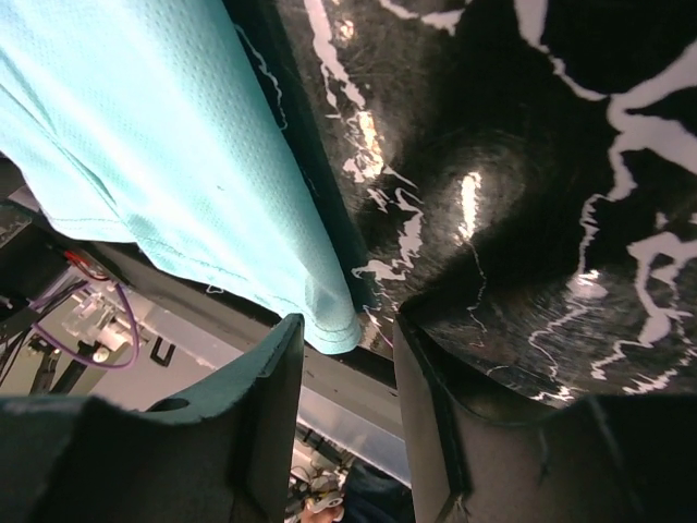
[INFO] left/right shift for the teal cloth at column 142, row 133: Left: 6 cm.
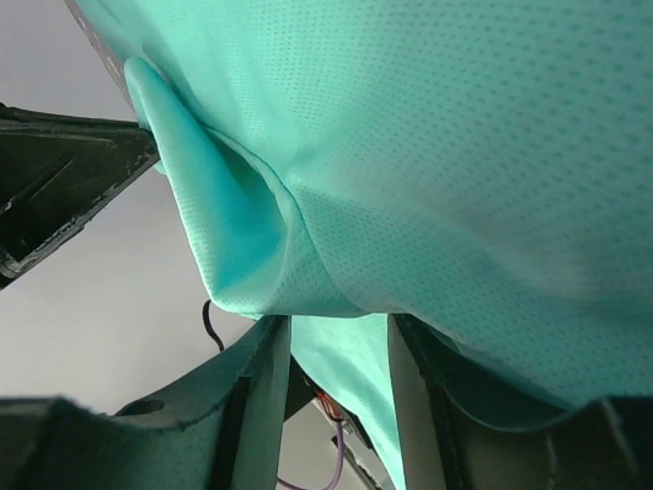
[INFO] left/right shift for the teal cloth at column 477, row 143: Right: 2 cm.
